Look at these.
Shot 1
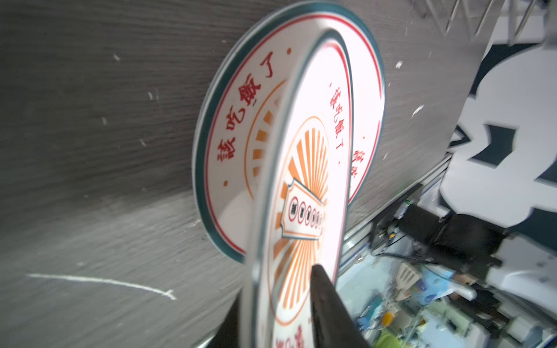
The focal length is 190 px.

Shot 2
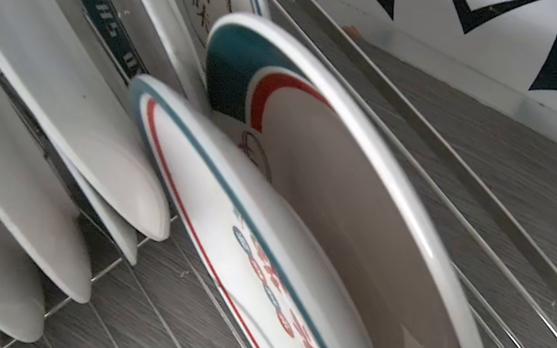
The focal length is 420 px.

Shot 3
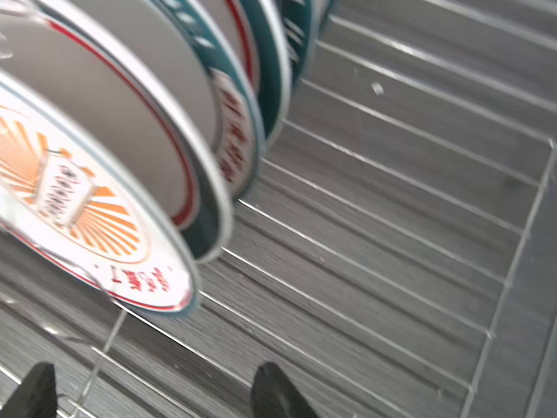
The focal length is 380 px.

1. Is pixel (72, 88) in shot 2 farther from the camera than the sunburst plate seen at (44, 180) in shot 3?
Yes.
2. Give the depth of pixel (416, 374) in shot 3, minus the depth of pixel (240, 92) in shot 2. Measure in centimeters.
9.4 cm.
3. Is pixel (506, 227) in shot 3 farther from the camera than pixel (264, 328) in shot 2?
Yes.
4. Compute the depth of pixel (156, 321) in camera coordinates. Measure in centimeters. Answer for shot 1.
14.0 cm.
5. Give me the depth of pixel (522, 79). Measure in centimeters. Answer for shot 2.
30.4 cm.
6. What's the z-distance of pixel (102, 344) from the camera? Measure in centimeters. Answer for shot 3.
24.8 cm.
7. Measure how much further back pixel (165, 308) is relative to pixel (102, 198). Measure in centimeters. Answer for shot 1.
4.6 cm.
